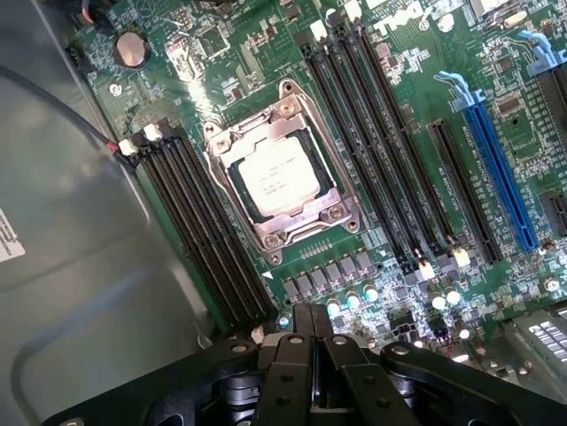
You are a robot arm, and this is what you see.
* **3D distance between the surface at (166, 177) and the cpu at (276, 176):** 3.0 inches
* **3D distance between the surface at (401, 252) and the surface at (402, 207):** 1.1 inches
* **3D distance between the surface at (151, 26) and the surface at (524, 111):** 9.0 inches
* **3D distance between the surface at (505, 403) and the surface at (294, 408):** 1.8 inches
